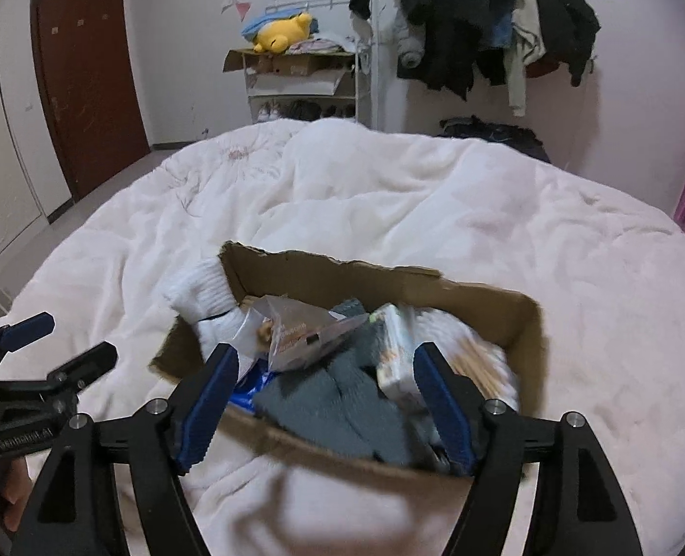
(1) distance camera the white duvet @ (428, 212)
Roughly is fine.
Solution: 38 cm
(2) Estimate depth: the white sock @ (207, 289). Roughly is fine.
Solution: 19 cm
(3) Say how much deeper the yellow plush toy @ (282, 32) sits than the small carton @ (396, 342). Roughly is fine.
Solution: 104 cm
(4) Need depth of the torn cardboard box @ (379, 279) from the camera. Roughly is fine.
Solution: 21 cm
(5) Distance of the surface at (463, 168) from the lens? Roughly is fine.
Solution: 50 cm
